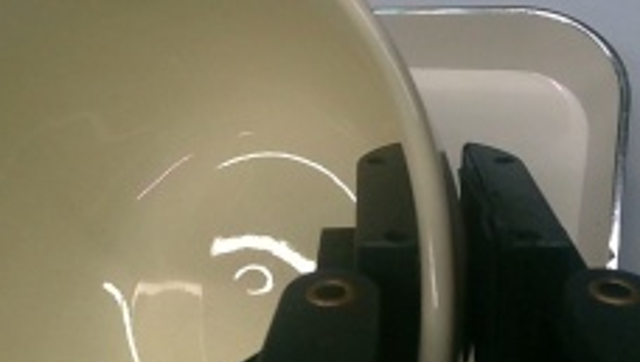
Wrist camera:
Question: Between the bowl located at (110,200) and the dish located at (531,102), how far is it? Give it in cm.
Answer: Best guess: 12.3 cm.

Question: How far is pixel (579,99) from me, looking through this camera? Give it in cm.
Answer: I'd estimate 15.7 cm.

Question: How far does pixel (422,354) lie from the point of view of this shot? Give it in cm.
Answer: Roughly 7.4 cm from the viewpoint.

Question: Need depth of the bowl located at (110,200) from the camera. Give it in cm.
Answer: Estimated at 18.2 cm.

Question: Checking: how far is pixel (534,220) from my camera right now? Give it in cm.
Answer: About 7.7 cm.

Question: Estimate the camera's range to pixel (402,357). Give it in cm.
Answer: Close to 7.6 cm.

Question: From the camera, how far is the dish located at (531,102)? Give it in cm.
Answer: Depth: 16.3 cm.

